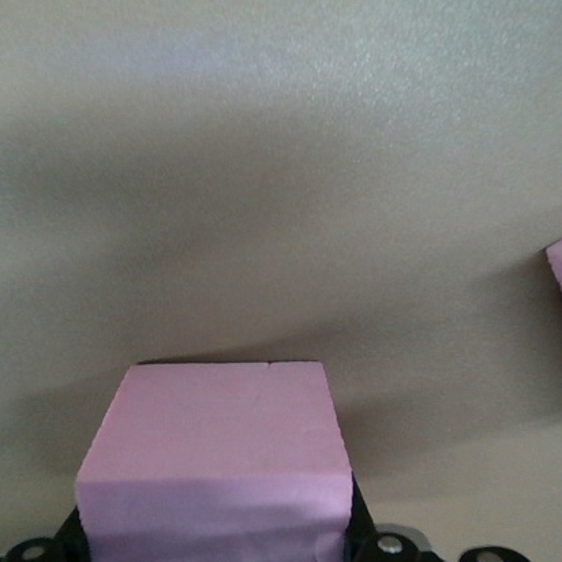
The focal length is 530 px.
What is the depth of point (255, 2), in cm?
13.8
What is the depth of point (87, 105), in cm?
14.6
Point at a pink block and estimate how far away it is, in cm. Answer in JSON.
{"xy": [213, 483], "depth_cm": 11.8}
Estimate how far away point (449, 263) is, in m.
0.160
